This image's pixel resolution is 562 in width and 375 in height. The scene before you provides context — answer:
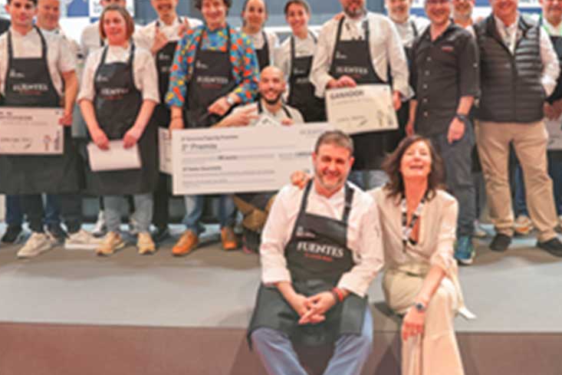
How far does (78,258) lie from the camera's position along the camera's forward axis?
11.9 ft

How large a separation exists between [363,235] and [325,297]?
292 millimetres

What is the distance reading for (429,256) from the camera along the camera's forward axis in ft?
8.47

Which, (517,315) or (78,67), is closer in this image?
(517,315)

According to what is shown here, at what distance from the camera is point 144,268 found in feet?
11.2

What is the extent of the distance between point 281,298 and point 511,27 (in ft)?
6.61

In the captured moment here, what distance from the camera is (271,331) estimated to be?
2395mm

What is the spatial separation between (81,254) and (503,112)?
2464mm

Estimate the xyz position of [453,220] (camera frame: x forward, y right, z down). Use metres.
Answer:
(2.48, 0.68, 0.13)

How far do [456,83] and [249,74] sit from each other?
109 cm

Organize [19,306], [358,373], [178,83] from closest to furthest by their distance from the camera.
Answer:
[358,373]
[19,306]
[178,83]

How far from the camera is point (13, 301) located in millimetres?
2965

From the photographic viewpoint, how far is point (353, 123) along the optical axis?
3.29 meters

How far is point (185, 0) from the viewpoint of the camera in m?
7.56

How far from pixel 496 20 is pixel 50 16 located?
99.5 inches

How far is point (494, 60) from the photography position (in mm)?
3346

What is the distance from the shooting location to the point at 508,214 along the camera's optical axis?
3.55 meters

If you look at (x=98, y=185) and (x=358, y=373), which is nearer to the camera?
(x=358, y=373)

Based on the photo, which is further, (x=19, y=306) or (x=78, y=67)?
(x=78, y=67)

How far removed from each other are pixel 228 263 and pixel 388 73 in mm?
1365

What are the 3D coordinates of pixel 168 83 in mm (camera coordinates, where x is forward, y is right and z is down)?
(3632, -630, -591)

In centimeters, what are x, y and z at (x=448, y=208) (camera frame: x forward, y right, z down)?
(249, 66, 8)

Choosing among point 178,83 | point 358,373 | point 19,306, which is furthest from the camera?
point 178,83
